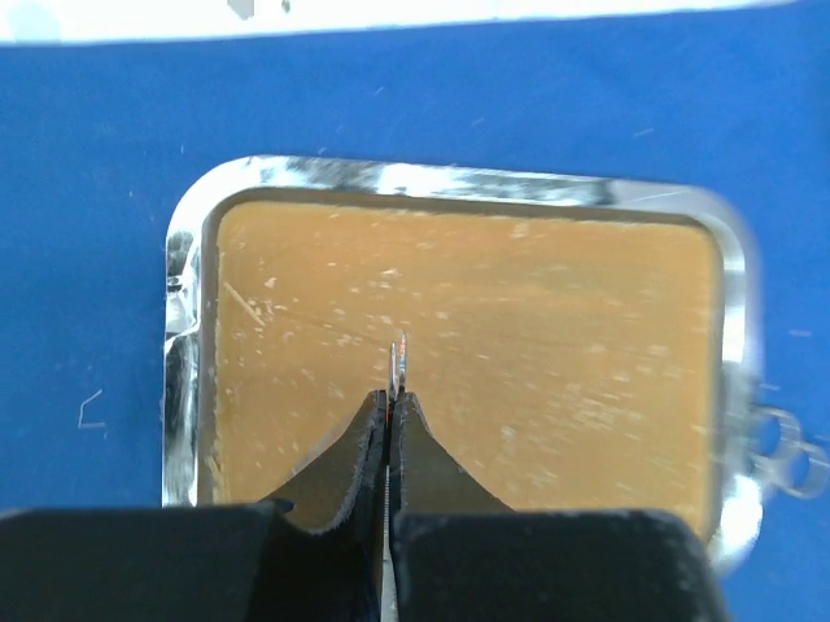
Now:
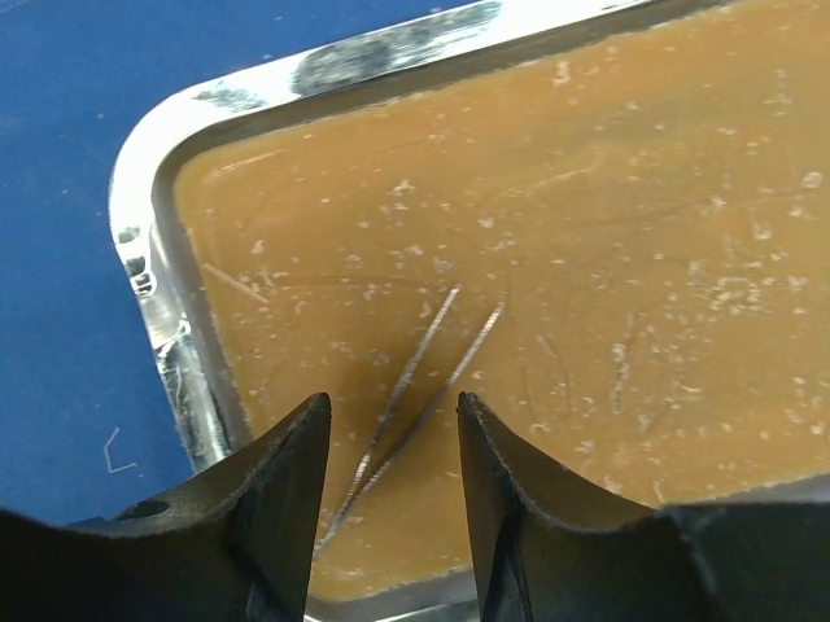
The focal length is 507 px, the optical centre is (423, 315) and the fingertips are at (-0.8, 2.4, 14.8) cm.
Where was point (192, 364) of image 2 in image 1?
[191, 355]
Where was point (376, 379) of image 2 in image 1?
[327, 407]
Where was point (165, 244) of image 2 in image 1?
[202, 259]
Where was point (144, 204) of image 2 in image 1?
[198, 225]
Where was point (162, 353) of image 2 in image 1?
[171, 340]
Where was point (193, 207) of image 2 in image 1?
[231, 238]
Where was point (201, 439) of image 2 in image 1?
[177, 417]
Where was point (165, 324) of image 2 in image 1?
[180, 319]
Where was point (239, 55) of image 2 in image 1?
[302, 145]
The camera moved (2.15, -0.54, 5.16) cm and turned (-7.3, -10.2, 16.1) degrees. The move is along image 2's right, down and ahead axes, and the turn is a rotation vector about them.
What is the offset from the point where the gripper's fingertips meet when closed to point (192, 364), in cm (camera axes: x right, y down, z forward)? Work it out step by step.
Match in image 1: (191, 355)
Lens distortion: small
Without the rotation = (191, 355) rotated by (7.3, 10.2, -16.1) degrees = (303, 337)
Shift in x = 303 - 192 = 111 px
Pixels from centre = 303 - 423 = -120 px
Depth = (focal length · move right - pixels from centre · move ahead) / shift = (507 · 2.15 - (-120) · 5.16) / 111 = (1090.05 - (-619.2)) / 111 = 1709.25 / 111 = 15.4 cm
Right of the camera = (x - centre x) · depth / focal length = (192 - 423) · 15.4 / 507 = -7.0 cm
Down from the camera = (y - centre y) · depth / focal length = (364 - 315) · 15.4 / 507 = 1.5 cm
Offset = (right, down, depth) - fingertips = (-7.0, 1.5, 15.4) - (-0.8, 2.4, 14.8) = (-6.2, -0.9, 0.6) cm
If I closed now, would that point be between the fingertips? no
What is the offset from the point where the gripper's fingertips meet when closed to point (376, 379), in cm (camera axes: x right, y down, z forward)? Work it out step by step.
Match in image 1: (327, 407)
Lens distortion: small
Without the rotation = (327, 407) rotated by (7.3, 10.2, -16.1) degrees = (438, 351)
Shift in x = 438 - 376 = 62 px
Pixels from centre = 438 - 423 = 15 px
Depth = (focal length · move right - pixels from centre · move ahead) / shift = (507 · 2.15 - 15 · 5.16) / 62 = (1090.05 - 77.4) / 62 = 1012.65 / 62 = 16.3 cm
Right of the camera = (x - centre x) · depth / focal length = (376 - 423) · 16.3 / 507 = -1.5 cm
Down from the camera = (y - centre y) · depth / focal length = (379 - 315) · 16.3 / 507 = 2.1 cm
Offset = (right, down, depth) - fingertips = (-1.5, 2.1, 16.3) - (-0.8, 2.4, 14.8) = (-0.7, -0.3, 1.5) cm
If I closed now, would that point be between the fingertips? maybe
